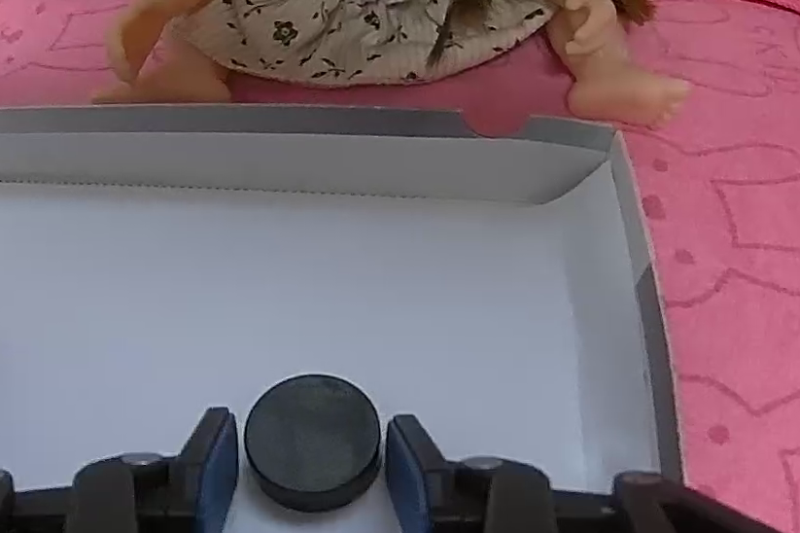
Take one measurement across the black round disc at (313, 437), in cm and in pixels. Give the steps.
Real size ~ 3.4 cm
Edge pixels: (313, 374), (313, 513)
Apparent size = 513 - 374 = 139 px
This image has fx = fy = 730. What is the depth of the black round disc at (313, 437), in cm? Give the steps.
Distance from the camera = focal length * real size / apparent size = 730 * 3.4 / 139 = 17.9 cm
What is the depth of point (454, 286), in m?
0.21
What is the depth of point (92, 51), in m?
0.31
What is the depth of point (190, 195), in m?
0.24
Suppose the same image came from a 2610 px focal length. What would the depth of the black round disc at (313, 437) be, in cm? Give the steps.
Distance from the camera = focal length * real size / apparent size = 2610 * 3.4 / 139 = 63.8 cm
